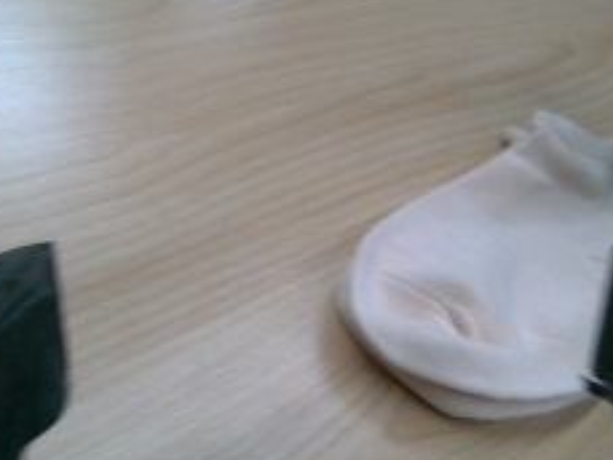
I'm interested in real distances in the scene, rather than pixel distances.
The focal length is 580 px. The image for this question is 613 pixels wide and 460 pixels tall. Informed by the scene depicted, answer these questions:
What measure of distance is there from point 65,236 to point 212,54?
0.125 meters

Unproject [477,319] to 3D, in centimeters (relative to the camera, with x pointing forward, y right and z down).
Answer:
(17.6, 5.1, 2.7)

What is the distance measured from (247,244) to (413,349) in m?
0.061

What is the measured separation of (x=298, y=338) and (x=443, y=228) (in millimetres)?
69

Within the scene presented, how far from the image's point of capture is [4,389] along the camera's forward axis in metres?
0.069

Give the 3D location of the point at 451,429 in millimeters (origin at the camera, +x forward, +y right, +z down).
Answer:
(157, 39, 54)

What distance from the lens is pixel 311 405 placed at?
15.1 centimetres

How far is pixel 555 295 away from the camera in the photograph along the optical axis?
0.647ft

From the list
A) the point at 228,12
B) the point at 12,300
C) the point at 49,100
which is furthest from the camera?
the point at 228,12

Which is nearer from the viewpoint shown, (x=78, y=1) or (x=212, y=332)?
(x=212, y=332)

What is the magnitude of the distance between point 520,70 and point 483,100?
5.3 centimetres

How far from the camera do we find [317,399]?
153 mm

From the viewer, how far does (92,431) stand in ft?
0.426

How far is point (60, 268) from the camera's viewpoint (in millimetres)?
159

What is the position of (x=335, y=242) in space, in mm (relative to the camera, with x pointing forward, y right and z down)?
(196, 10, 4)

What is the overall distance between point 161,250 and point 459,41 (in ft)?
0.772

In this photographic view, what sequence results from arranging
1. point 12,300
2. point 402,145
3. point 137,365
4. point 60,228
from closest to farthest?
point 12,300 → point 137,365 → point 60,228 → point 402,145

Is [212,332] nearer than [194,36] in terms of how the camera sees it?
Yes

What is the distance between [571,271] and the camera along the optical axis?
20.8 cm

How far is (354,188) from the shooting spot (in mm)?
220

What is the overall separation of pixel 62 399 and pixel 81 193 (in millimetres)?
107

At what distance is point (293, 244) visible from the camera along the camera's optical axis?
0.190 m

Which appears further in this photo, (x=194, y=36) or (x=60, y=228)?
(x=194, y=36)
